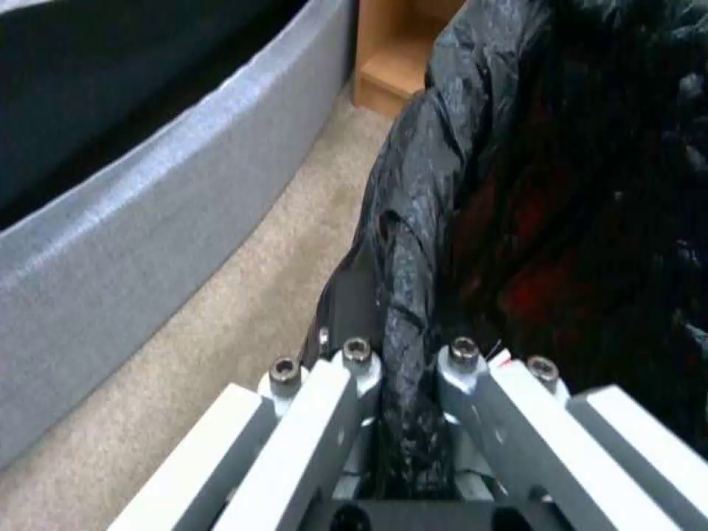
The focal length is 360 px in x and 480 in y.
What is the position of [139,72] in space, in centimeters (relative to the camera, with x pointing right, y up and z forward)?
(-24.1, 16.0, 39.4)

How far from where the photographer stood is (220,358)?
0.49m

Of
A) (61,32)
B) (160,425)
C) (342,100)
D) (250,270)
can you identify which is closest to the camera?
(61,32)

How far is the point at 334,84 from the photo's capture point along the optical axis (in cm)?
74.3

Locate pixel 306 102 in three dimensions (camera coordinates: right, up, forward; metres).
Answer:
(-0.089, 0.217, 0.640)

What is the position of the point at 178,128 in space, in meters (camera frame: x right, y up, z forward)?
(-0.221, 0.127, 0.442)

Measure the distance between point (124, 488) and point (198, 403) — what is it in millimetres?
102

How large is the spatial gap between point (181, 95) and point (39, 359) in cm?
27.4

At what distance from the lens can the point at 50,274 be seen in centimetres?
35.6

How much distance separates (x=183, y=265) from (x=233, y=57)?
0.23m

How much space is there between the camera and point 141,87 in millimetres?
401

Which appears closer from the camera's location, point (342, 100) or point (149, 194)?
point (149, 194)

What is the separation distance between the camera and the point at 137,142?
1.369 ft

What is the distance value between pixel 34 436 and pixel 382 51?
0.77 meters

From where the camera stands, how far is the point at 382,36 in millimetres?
791

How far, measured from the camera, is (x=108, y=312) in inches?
16.76

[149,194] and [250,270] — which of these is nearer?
[149,194]

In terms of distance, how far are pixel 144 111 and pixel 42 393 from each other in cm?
26.6

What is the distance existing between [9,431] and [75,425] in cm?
6.0

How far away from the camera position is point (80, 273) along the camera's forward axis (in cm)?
37.9

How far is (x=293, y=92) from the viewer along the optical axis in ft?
1.93

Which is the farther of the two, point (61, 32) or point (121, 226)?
point (121, 226)

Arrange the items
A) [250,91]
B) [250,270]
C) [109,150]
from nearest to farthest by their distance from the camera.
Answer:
[109,150]
[250,91]
[250,270]
